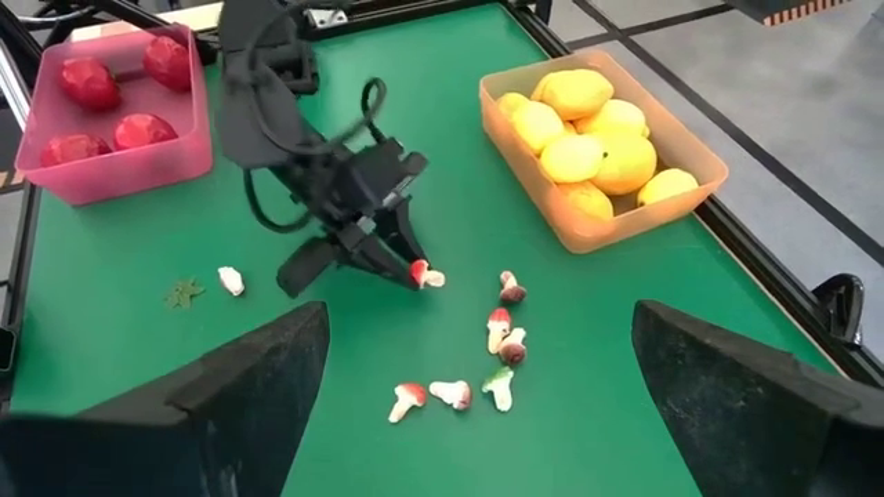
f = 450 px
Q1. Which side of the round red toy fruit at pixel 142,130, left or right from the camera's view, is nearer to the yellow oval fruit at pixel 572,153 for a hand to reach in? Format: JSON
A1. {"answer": "right"}

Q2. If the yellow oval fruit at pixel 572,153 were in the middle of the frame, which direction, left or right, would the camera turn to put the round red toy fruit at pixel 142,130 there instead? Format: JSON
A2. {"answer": "left"}

